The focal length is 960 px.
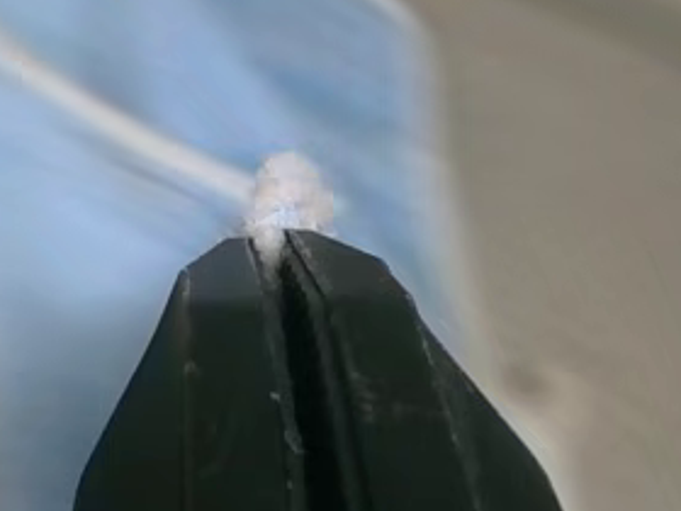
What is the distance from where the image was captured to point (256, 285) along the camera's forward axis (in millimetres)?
81

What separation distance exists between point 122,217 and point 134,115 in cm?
4.2

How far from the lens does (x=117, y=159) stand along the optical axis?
0.250 m

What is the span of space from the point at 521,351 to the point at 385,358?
0.589 ft

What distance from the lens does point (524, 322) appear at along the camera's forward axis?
255 millimetres

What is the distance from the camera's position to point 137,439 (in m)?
0.067

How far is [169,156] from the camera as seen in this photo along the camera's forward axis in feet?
0.841

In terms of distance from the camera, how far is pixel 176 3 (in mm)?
308

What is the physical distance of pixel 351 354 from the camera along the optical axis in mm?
73

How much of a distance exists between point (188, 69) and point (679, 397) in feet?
0.524

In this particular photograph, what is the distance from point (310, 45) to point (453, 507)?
26.8cm

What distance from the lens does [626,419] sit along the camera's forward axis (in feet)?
0.791

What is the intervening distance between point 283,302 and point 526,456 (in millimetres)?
25

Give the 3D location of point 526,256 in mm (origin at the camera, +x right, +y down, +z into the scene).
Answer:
(50, 0, 276)

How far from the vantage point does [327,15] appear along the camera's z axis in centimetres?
33.2

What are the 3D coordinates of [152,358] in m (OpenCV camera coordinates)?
(-0.015, 0.008, 0.073)

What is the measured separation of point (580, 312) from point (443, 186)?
0.053m

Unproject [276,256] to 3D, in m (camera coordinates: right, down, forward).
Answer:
(-0.006, 0.000, 0.095)
